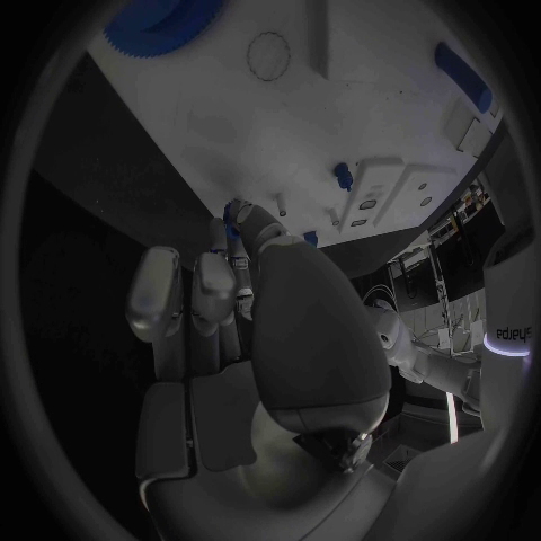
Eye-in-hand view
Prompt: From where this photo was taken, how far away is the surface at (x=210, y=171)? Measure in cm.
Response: about 11.0 cm

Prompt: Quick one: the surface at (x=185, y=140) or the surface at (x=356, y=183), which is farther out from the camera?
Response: the surface at (x=356, y=183)

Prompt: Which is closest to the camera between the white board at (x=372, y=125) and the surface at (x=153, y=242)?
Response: the white board at (x=372, y=125)

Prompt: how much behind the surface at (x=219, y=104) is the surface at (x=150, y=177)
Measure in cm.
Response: about 3.1 cm

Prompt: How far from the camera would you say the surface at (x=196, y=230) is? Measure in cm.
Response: about 17.9 cm

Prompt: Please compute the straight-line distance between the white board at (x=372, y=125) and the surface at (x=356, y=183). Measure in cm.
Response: about 5.6 cm

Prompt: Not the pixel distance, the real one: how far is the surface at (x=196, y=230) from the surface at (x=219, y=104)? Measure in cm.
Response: about 13.3 cm

